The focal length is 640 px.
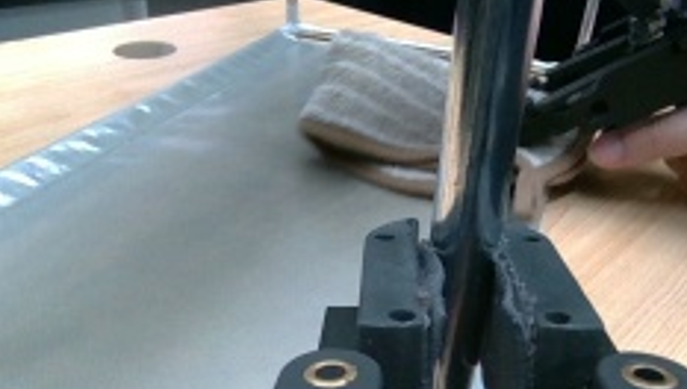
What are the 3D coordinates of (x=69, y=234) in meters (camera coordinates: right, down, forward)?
(-0.127, 0.019, 0.307)

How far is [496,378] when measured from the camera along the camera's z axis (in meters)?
0.088

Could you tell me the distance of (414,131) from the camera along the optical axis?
1.177 ft

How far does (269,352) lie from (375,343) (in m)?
0.171

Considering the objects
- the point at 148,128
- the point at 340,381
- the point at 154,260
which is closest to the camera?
the point at 340,381

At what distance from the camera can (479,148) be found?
0.284ft

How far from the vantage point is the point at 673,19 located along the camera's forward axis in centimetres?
29.7

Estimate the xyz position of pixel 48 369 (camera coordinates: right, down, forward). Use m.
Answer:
(-0.104, 0.062, 0.230)

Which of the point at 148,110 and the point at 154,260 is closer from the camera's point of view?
the point at 154,260

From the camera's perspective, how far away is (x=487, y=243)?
0.303 ft

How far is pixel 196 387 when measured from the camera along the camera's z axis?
22.4cm

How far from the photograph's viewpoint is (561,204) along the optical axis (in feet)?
1.133

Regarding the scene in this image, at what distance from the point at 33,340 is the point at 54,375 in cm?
2.3

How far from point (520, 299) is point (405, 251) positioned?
0.067 ft

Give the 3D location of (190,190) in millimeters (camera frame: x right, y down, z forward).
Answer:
(-81, -2, 349)

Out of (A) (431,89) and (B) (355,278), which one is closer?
(B) (355,278)

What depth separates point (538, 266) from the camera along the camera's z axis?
0.089 m

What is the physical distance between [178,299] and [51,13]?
1.733 m

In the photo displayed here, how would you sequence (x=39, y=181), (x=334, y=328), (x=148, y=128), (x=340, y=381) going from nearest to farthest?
(x=340, y=381) → (x=334, y=328) → (x=39, y=181) → (x=148, y=128)

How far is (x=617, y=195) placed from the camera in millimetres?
356

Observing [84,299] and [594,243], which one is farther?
[594,243]

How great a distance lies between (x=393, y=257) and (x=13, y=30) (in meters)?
1.829

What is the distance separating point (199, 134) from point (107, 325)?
0.184 meters
